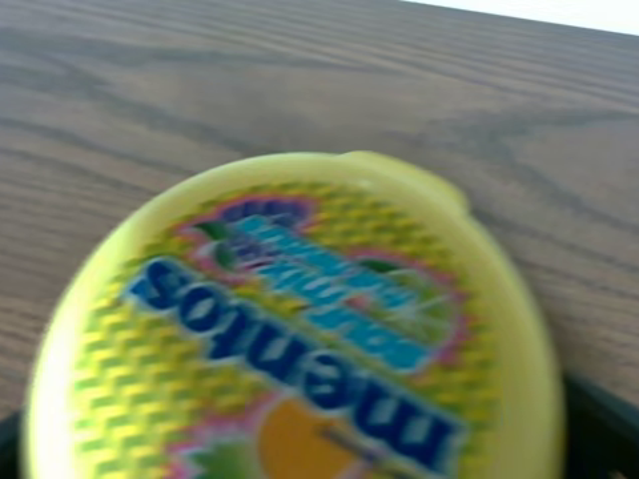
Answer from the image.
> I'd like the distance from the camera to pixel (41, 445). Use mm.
The depth is 64 millimetres.
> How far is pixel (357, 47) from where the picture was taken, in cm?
Depth: 22.0 centimetres.
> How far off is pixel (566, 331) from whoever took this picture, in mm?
I'd say 139 millimetres.
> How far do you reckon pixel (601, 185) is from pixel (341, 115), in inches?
Roughly 4.4 inches in a straight line.
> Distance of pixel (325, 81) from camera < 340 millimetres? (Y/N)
Y
